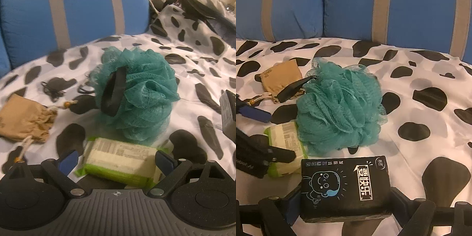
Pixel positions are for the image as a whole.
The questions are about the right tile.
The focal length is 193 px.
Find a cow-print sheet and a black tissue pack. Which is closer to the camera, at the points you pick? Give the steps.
Cow-print sheet: pixel (466, 125), depth ≈ 28.7 cm
Black tissue pack: pixel (345, 188), depth ≈ 12.5 cm
Compare the depths: 12.5 < 28.7
Answer: black tissue pack
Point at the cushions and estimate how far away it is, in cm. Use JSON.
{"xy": [414, 5], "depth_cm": 37.8}
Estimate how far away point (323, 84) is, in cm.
22.2
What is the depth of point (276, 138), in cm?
27.4
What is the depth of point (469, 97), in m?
0.311
